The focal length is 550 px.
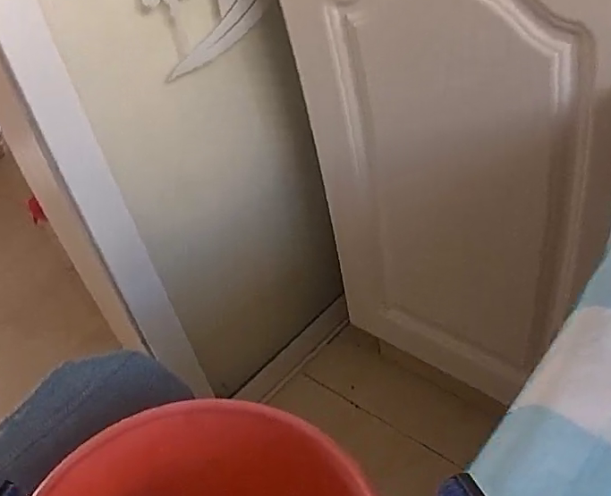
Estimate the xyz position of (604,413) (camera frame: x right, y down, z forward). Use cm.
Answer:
(10.3, 5.1, 16.2)

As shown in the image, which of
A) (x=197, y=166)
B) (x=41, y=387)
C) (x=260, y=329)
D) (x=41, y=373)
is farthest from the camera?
(x=41, y=373)

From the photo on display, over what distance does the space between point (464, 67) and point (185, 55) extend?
319 millimetres

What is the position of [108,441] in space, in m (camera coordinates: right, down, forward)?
(-0.113, 0.110, 0.288)

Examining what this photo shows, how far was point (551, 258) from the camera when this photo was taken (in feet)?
1.716

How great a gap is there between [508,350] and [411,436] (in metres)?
0.248

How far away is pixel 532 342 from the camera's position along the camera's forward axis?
608 millimetres

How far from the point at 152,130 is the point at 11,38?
0.707 ft

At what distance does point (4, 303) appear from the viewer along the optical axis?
1.336 m

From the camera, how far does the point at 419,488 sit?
0.737 m

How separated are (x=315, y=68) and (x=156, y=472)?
0.458 meters

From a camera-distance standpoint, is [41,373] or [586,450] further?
[41,373]

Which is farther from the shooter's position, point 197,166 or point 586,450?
point 197,166

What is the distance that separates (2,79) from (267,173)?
15.18 inches

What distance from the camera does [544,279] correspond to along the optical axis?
0.544 metres

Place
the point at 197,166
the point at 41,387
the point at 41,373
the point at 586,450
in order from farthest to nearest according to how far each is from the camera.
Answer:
the point at 41,373
the point at 197,166
the point at 41,387
the point at 586,450

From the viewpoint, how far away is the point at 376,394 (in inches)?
34.74

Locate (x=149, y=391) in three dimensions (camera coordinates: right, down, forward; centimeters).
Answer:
(-12.3, 11.3, 41.4)

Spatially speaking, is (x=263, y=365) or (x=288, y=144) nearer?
(x=288, y=144)

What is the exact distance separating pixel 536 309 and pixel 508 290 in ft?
0.127

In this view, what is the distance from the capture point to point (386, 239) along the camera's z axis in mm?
700

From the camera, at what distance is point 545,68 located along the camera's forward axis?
41.5 cm

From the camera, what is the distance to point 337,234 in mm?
763
